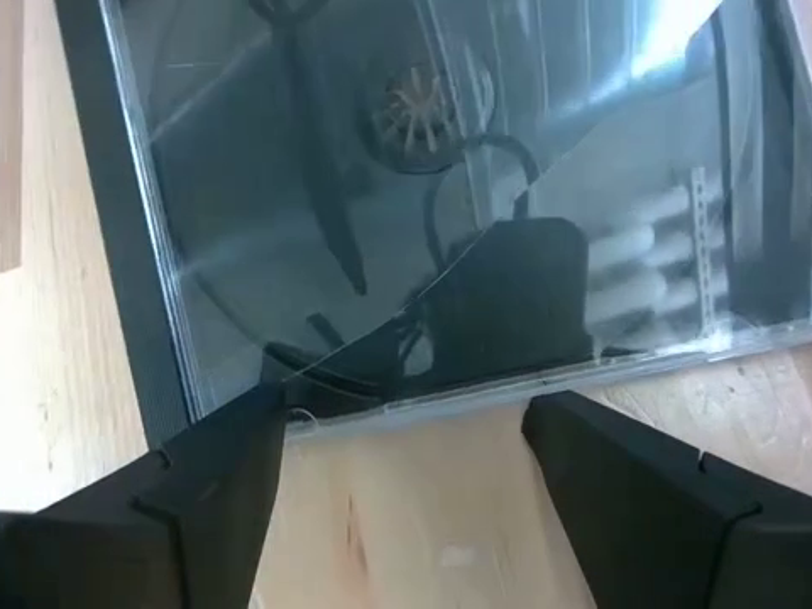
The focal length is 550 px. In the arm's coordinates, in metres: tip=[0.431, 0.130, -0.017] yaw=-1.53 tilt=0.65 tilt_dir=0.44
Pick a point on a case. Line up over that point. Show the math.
Case: at (464, 203)
Spot straight below the gripper: (412, 401)
Error right in the picture ≈ 0.013 m
Error up in the picture ≈ 0.038 m
Picture right, in the arm's axes = (cos(yaw), sin(yaw)) = (cos(-1.53), sin(-1.53)) = (0.041, -0.999)
Picture up, in the arm's axes = (-sin(yaw), cos(yaw)) = (0.999, 0.041)
Move = error right * picture right + error up * picture up = 0.013 * (0.041, -0.999) + 0.038 * (0.999, 0.041) = (0.038, -0.011) m
Target = tip + move = (0.431, 0.130) + (0.038, -0.011) = (0.469, 0.119) m
Distance to move = sqrt(0.038^2 + (-0.011)^2) = 0.040 m
Lined up to begin with (within 0.02 m)? 0.040 >= 0.02, so no
